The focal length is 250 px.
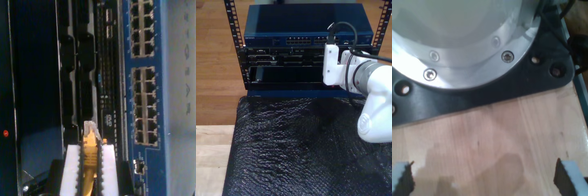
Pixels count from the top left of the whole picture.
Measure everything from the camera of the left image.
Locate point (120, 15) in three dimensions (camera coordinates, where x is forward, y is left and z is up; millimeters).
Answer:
(281, -25, 93)

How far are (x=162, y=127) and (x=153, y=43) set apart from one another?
0.302 feet

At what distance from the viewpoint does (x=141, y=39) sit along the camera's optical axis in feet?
0.91

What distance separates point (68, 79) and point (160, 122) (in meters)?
0.12

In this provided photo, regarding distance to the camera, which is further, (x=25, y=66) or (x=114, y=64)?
(x=25, y=66)

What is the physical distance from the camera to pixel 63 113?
0.32 m

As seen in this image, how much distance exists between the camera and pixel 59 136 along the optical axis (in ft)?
1.07

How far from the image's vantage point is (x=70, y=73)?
0.31 m

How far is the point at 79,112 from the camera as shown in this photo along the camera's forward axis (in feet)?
1.01

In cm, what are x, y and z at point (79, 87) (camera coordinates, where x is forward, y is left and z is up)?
(30.4, 2.3, 1.3)

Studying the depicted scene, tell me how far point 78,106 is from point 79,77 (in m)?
0.04

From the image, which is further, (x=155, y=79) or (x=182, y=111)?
(x=182, y=111)

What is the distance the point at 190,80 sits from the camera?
39.3 cm

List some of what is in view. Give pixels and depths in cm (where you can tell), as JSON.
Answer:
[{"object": "yellow-orange network cable", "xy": [89, 157]}, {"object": "blue rack switch", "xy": [159, 81], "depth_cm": 27.2}]

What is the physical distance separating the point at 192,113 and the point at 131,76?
0.17 m

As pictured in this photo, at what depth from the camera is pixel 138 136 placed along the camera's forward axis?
11.35 inches

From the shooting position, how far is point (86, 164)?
0.420 feet

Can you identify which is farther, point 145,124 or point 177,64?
point 177,64
